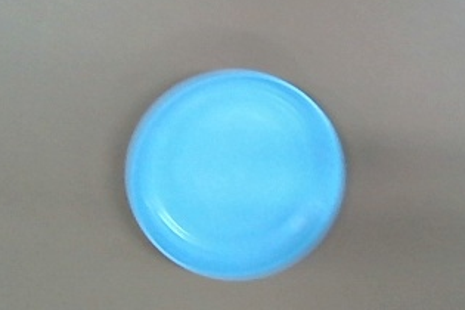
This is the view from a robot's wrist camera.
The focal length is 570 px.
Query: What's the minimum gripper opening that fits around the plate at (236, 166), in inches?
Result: 7.9 inches
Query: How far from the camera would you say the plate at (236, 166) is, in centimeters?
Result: 54.2 centimeters
